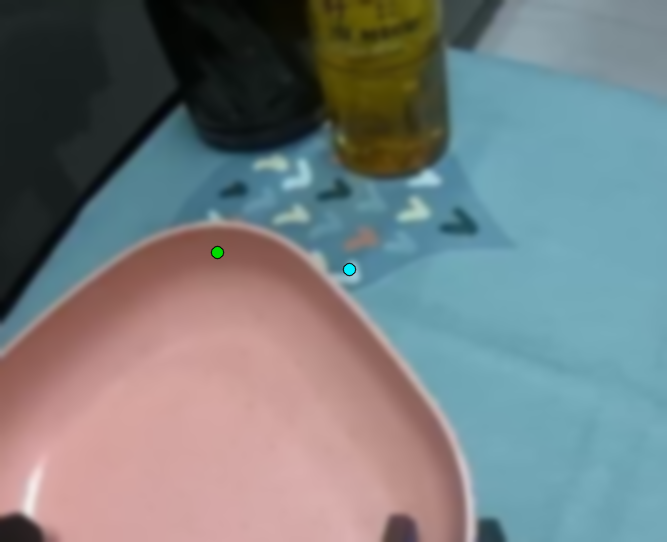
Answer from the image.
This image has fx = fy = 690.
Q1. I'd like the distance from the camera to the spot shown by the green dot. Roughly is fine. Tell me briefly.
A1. That's 8 in.

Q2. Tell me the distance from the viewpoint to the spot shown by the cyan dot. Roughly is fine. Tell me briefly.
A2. It's roughly 11 in from the lens.

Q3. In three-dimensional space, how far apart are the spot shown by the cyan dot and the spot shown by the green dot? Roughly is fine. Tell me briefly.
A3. 4 in

